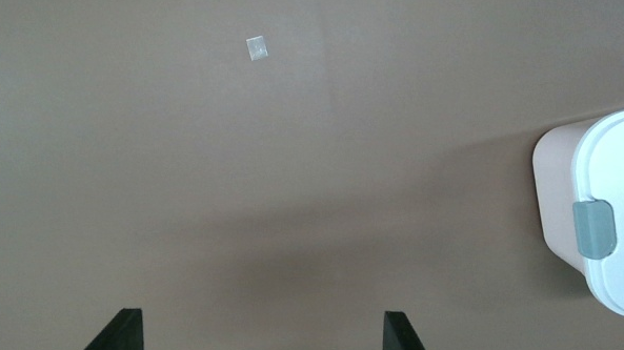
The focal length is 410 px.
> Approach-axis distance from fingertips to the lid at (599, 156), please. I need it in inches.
10.9
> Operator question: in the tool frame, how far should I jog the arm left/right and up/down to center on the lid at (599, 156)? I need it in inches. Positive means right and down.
(13.4, -1.9)
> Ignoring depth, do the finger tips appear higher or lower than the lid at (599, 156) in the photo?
lower
